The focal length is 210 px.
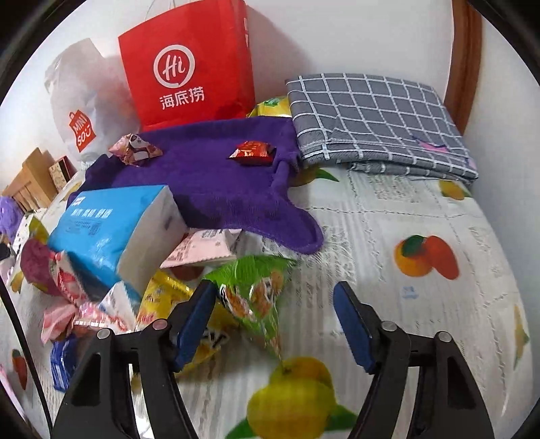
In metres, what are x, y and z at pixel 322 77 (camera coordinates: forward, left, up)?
(0.304, -0.090, 0.284)

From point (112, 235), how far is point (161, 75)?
312 millimetres

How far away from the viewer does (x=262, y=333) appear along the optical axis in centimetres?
9.7

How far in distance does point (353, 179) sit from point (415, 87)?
0.301m

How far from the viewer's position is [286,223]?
162mm

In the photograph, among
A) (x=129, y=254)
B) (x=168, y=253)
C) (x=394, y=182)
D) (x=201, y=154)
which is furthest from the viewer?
(x=201, y=154)

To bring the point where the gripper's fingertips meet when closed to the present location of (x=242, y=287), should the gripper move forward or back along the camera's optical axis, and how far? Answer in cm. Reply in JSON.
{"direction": "back", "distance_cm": 2.9}

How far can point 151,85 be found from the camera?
259 mm

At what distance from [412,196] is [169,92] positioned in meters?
0.417

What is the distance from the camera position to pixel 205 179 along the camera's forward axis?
0.800ft

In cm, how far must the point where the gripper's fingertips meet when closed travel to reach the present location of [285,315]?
2.6

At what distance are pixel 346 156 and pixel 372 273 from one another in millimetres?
142

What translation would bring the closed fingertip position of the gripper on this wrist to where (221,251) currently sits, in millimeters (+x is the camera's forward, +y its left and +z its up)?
(11, 38, 22)

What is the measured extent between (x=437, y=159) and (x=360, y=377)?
0.990ft

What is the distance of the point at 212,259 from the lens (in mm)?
134

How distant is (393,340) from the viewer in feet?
0.199

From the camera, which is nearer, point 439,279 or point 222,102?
point 439,279

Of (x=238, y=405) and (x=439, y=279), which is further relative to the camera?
(x=439, y=279)

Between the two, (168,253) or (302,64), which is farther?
(302,64)

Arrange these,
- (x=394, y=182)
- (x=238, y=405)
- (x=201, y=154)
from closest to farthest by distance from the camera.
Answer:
(x=238, y=405) < (x=394, y=182) < (x=201, y=154)

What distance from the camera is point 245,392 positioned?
0.331 ft

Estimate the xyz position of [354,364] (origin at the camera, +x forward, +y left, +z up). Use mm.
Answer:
(108, -52, -88)

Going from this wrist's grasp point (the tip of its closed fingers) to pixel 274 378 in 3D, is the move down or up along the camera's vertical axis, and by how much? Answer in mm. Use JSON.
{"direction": "down", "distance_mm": 57}

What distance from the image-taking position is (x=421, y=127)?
0.271 metres

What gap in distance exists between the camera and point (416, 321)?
0.394ft

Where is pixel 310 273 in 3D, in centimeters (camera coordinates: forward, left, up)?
(15.8, -2.8, -3.4)

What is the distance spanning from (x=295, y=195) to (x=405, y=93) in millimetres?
337
